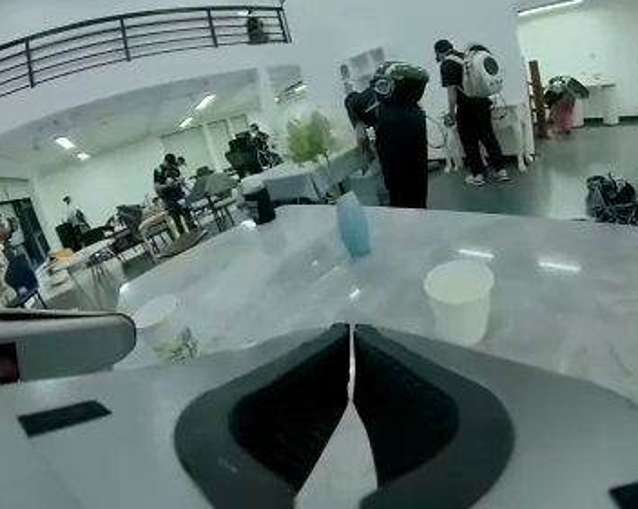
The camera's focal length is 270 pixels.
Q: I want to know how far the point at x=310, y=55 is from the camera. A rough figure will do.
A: Depth: 405 cm.
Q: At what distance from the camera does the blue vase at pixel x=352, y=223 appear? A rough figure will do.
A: Roughly 50 cm.
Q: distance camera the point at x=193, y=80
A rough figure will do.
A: Approximately 375 cm.
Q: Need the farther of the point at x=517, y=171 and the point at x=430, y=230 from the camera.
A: The point at x=517, y=171 is more distant.
